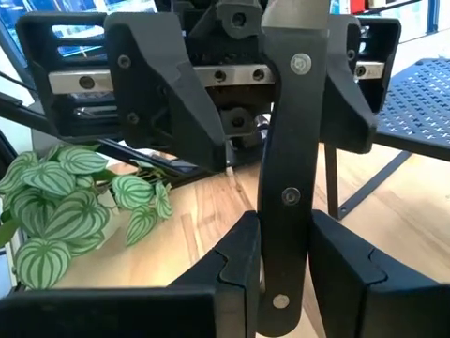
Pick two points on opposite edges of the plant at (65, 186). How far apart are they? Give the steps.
True size ≈ 14.3 cm
Endpoints: (48, 153), (96, 247)
Size in the image = sqrt((96 - 48)^2 + (247 - 153)^2) = 106 px
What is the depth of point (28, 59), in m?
0.127
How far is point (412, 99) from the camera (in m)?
0.314
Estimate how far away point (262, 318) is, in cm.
10.6
